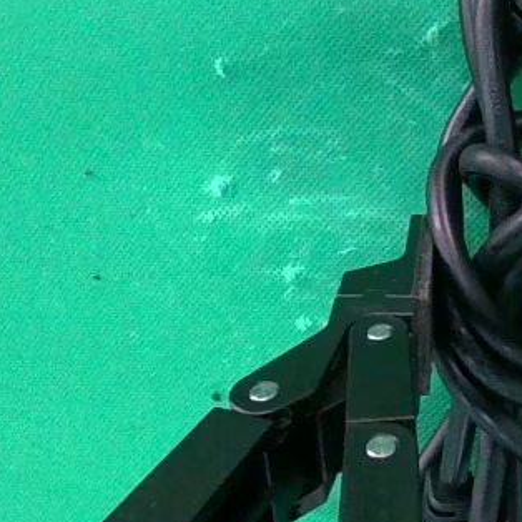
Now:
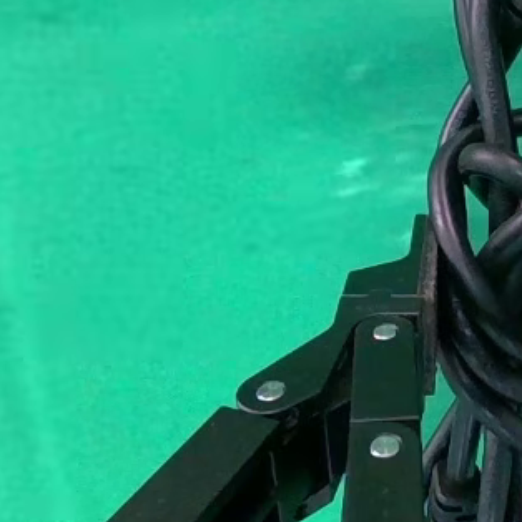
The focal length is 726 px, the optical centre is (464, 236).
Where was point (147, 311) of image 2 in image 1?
out of view
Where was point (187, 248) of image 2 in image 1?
[21, 278]
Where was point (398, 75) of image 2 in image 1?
[275, 72]
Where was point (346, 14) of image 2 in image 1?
out of view
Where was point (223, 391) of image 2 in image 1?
[72, 450]
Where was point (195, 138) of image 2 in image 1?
[27, 143]
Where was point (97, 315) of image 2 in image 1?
out of view
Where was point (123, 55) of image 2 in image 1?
out of view
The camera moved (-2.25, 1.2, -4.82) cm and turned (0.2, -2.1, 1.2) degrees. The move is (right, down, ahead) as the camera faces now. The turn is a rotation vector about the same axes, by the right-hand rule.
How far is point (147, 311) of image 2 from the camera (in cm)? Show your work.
Same point in image 1: out of view, so can't triangulate
Depth ≈ 28.5 cm
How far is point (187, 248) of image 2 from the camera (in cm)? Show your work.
Same point in image 1: (21, 278)
Lens distortion: small
With the camera's turn undone = (21, 278) rotated by (-0.2, 2.1, -1.2) degrees = (58, 288)
Disparity in x = 58 - 187 = -129 px
Pixels from centre = 58 - 464 = -406 px
Depth = (focal length × move right - pixels from centre × move ahead) / disparity = (726 × (-2.25) - (-406) × (-4.82)) / (-129) = (-1633.5 - 1956.92) / (-129) = -3590.42 / (-129) = 27.8 cm
